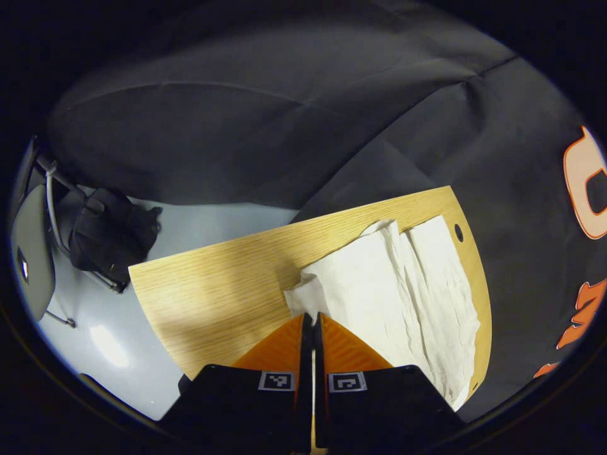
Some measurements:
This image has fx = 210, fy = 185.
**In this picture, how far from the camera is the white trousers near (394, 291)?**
8.2 inches.

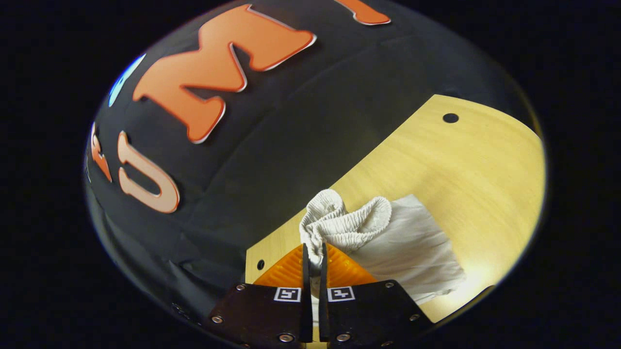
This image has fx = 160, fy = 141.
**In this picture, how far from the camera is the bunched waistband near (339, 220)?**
6.4 inches.

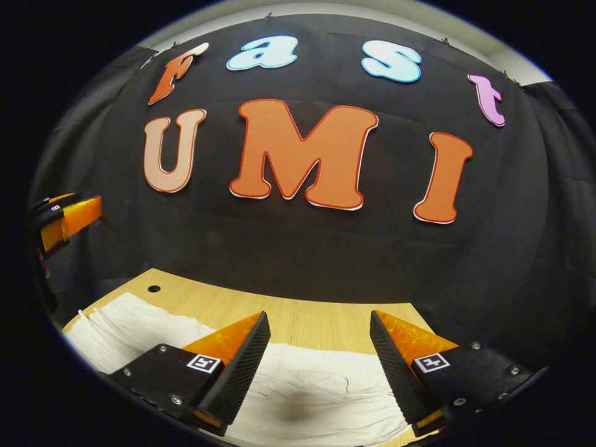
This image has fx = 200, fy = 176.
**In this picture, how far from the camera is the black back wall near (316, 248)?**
24.1 inches.

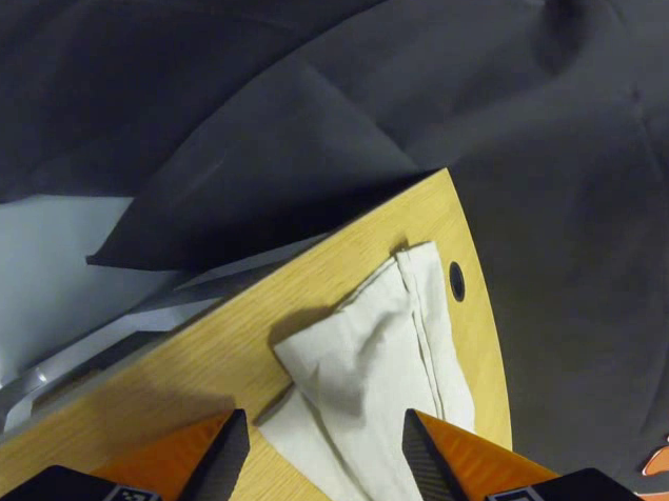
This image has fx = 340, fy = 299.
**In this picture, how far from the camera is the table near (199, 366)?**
4.3 inches.

